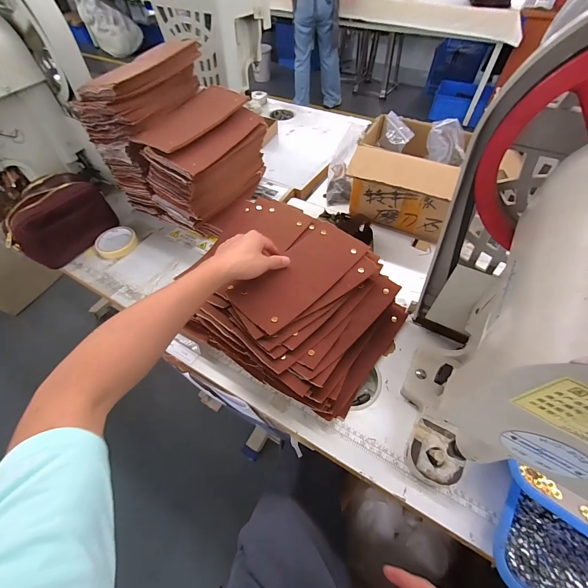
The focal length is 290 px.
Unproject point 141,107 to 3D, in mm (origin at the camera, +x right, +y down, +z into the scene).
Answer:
(-293, -358, 556)

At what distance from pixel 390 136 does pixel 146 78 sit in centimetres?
50.2

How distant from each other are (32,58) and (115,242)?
0.39 meters

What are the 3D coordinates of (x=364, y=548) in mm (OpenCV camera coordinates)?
(171, 619, 706)

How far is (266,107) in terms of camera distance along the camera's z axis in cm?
109.4

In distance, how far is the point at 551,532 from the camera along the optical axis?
1.201 ft

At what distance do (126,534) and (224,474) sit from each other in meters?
0.26

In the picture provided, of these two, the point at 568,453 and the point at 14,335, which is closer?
the point at 568,453

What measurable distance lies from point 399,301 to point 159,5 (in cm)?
100.3

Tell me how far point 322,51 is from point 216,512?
2.63 metres

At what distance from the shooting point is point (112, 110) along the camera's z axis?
20.72 inches

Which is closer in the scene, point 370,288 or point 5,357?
point 370,288

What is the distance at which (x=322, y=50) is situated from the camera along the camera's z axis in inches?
79.40

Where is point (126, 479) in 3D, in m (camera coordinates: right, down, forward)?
(-0.422, 0.469, 0.732)

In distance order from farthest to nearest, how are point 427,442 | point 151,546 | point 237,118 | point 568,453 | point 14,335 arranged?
point 14,335 > point 151,546 > point 237,118 > point 427,442 > point 568,453

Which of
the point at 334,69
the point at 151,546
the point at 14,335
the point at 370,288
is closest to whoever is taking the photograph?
the point at 370,288

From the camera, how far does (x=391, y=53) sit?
86.53 inches

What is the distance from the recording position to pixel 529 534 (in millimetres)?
366

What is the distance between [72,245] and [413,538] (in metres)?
1.13

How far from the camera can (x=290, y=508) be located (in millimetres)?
524

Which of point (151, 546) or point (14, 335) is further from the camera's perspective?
point (14, 335)

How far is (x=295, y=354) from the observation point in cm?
44.6

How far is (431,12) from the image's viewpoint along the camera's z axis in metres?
1.86
